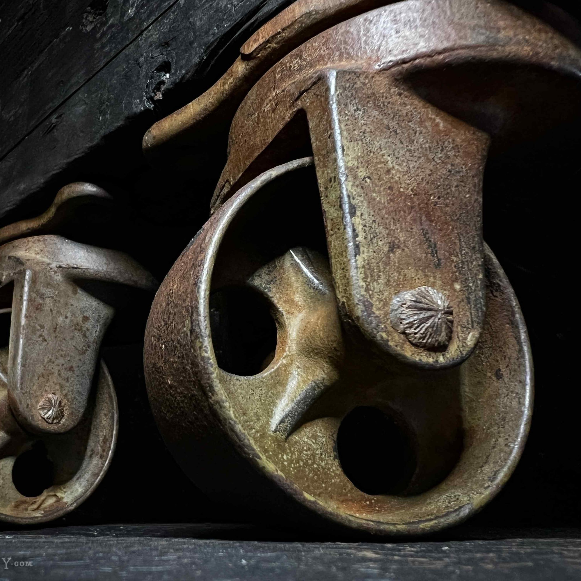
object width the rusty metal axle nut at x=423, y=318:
18 mm
